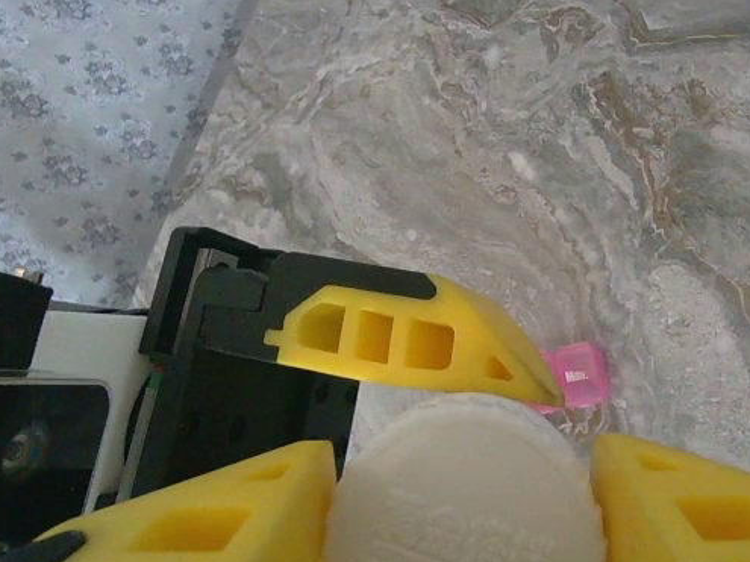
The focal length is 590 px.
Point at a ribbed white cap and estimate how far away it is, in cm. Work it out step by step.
Location: (461, 521)
Opposite edges: (335, 499), (593, 499)
Size in pixels = 593 - 335 = 258 px
Real size ≈ 3.7 cm
Distance = focal length · real size / size in pixels = 590 · 3.7 / 258 = 8.5 cm
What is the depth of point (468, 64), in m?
0.531
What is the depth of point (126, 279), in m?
0.770
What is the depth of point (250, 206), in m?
0.636
